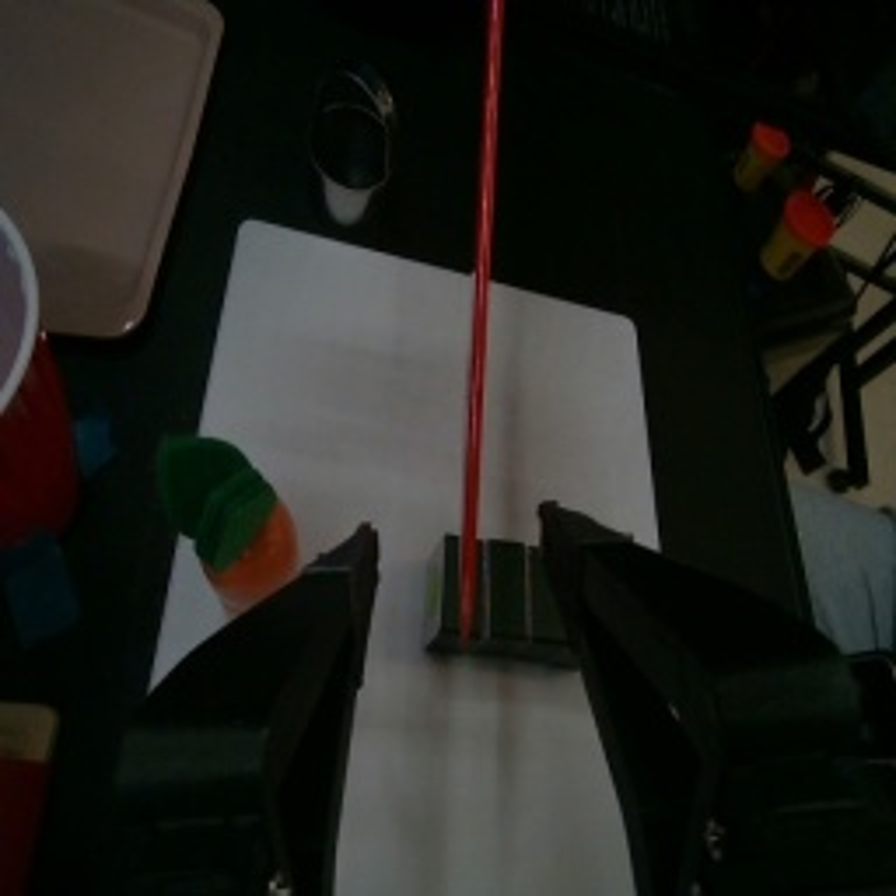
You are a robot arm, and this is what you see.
Give me the width of the cup at [351, 120], please. Roughly is fine. Spell it out.
five centimetres

What's the distance from my viewpoint to the cup at [351, 120]? Roughly is fine. Spell it out.
thirty-five centimetres

